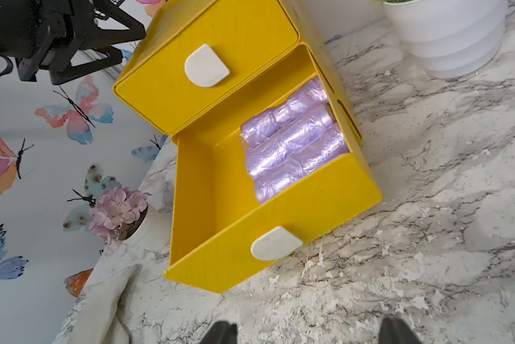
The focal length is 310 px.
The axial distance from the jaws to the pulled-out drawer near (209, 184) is 25.7 centimeters.
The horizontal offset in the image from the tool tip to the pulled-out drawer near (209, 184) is 11.0 centimeters left.
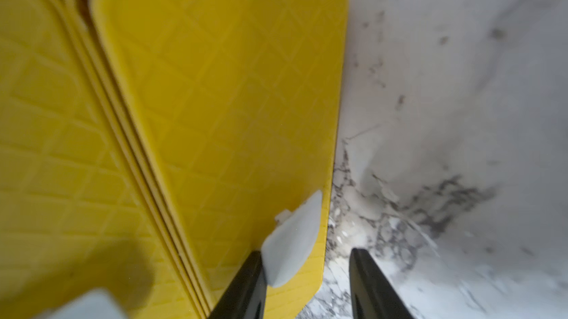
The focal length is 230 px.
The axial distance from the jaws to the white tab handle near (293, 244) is 0.7 centimeters.
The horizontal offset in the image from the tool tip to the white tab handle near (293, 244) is 0.5 centimeters left.
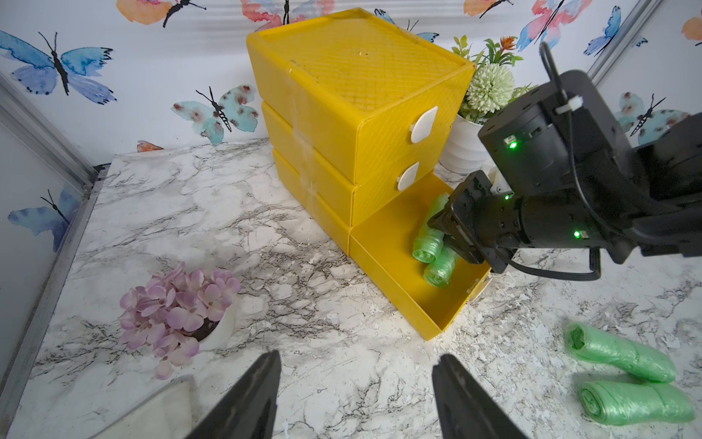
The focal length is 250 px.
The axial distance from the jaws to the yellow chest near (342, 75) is 22.6 centimeters.
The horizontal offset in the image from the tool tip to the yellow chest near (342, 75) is 1.2 centimeters left.
